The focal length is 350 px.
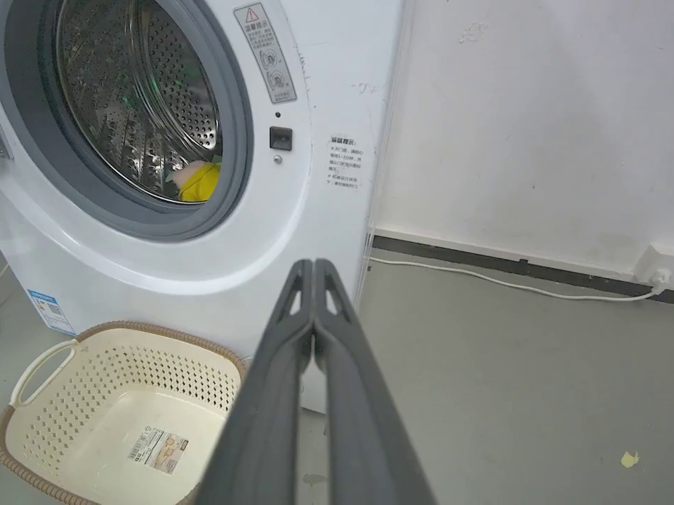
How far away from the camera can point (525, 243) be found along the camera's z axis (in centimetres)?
90.6

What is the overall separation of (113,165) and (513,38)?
759 millimetres

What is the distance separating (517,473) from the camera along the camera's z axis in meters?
0.571

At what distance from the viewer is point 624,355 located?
77.8 centimetres

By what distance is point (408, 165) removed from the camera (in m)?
0.852

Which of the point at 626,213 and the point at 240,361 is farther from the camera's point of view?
the point at 626,213

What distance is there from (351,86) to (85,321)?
0.632 m

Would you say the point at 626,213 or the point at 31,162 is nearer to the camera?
the point at 31,162

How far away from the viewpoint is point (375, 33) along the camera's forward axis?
10.00 inches

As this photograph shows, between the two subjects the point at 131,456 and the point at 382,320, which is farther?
the point at 382,320

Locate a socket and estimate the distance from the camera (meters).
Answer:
(665, 264), 0.846 meters

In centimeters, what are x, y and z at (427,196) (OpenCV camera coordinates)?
(22.5, -14.1, 89.0)

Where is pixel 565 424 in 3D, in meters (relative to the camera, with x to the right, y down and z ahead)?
(0.409, 0.310, 0.644)

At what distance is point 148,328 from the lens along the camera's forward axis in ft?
1.759

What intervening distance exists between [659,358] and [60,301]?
1224mm

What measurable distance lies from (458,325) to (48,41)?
885 mm

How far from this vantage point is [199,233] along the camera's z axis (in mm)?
429

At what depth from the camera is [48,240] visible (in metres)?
0.483
